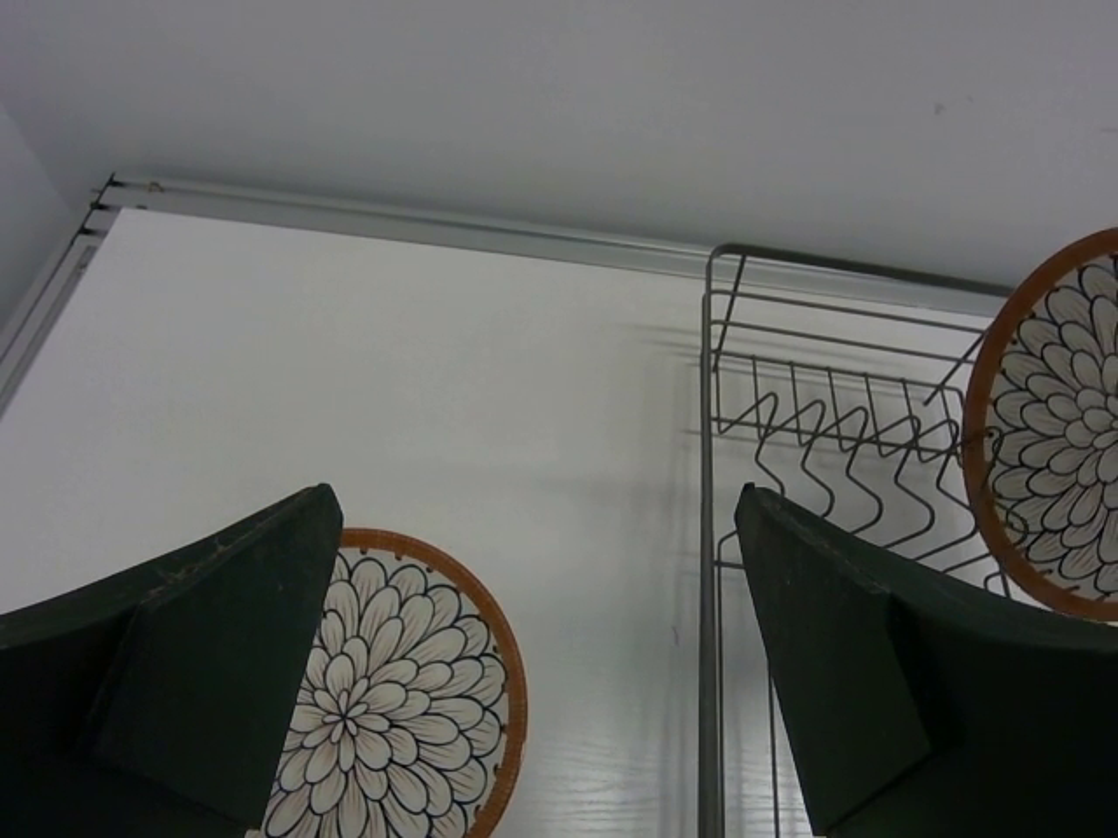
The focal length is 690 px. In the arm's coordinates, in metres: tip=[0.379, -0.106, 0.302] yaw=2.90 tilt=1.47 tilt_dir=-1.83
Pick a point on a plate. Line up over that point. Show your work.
Plate: pixel (1042, 393)
Going straight down, the gripper lands at: (484, 733)
Error right in the picture ≈ 0.273 m
Error up in the picture ≈ 0.137 m
Picture right, in the arm's axes = (cos(yaw), sin(yaw)) = (cos(2.90), sin(2.90)) = (-0.971, 0.239)
Picture up, in the arm's axes = (-sin(yaw), cos(yaw)) = (-0.239, -0.971)
Move = error right × picture right + error up × picture up = 0.273 × (-0.971, 0.239) + 0.137 × (-0.239, -0.971) = (-0.298, -0.068) m
New position = tip + move = (0.379, -0.106) + (-0.298, -0.068) = (0.081, -0.174) m
Distance to move = √((-0.298)² + (-0.068)²) = 0.306 m
Lined up before the move (within 0.02 m)? 0.306 ≥ 0.02, so no
